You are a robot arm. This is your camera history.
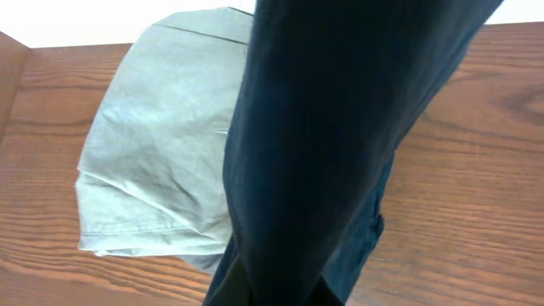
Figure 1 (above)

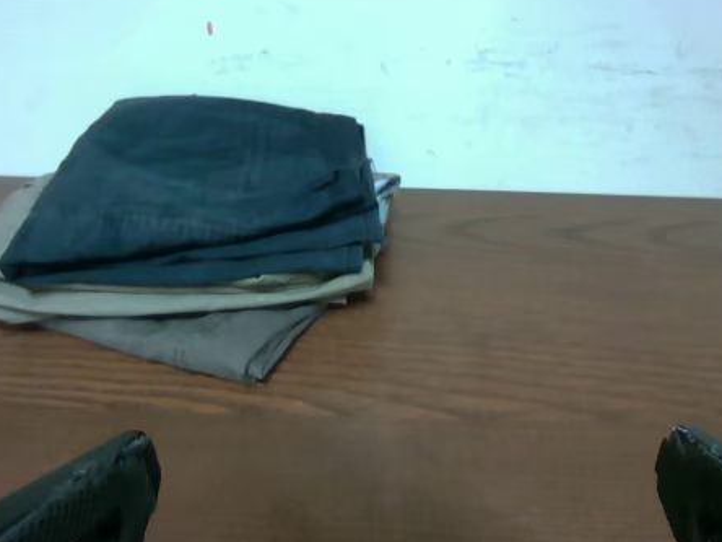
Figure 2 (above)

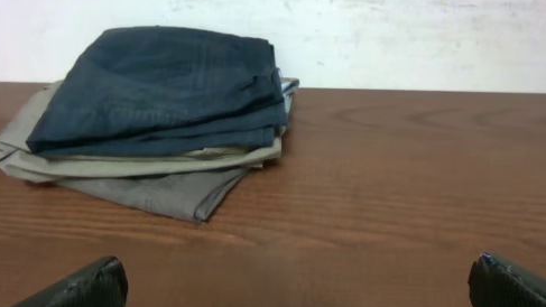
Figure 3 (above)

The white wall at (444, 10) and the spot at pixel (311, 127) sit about 27cm from each other.
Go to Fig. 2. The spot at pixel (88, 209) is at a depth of 38cm.
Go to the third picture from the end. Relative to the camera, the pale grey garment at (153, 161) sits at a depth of 29cm.
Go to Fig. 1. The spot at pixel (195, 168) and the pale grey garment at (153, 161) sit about 4cm from each other.
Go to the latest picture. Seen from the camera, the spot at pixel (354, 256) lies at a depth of 31cm.
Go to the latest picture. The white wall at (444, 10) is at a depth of 51cm.
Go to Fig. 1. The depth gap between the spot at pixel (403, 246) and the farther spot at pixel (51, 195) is 10cm.
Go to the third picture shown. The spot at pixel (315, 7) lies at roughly 52cm from the camera.
